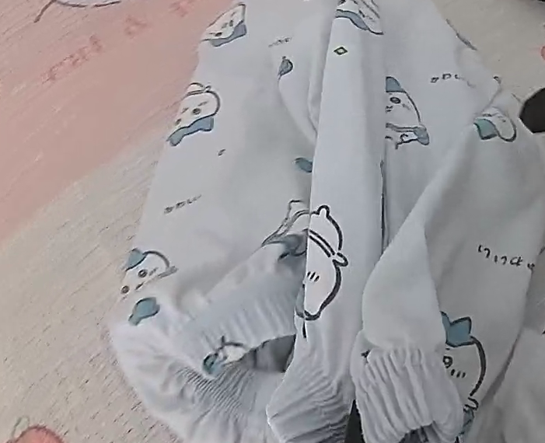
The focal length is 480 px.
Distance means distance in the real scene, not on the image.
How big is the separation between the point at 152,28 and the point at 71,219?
176 mm

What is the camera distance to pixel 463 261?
0.132 m

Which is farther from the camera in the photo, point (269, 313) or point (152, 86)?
point (152, 86)

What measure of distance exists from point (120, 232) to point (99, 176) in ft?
0.162

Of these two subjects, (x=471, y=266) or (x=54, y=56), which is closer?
(x=471, y=266)

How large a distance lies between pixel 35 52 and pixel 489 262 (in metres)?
0.378

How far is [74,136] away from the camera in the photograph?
31.1 cm

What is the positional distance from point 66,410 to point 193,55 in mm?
246

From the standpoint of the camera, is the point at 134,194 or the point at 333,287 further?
the point at 134,194

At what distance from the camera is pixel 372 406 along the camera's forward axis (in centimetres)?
9.5

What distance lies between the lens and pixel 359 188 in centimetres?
13.4

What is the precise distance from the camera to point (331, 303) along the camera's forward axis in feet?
0.404

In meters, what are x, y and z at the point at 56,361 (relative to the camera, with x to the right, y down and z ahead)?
(-0.115, 0.066, 0.224)

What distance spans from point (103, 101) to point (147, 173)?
90 mm

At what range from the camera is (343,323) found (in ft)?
0.397

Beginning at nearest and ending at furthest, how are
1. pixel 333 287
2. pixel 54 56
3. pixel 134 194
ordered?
pixel 333 287 < pixel 134 194 < pixel 54 56

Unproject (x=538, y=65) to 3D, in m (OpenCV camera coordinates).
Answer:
(0.173, -0.112, 0.280)

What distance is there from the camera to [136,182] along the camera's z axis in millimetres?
275

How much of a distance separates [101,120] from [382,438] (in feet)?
0.939

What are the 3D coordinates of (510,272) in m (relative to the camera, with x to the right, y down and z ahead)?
(0.072, 0.015, 0.134)

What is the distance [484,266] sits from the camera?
133 mm

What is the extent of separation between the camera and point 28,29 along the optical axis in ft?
1.143

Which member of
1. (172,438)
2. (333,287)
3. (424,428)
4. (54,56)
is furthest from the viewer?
(54,56)
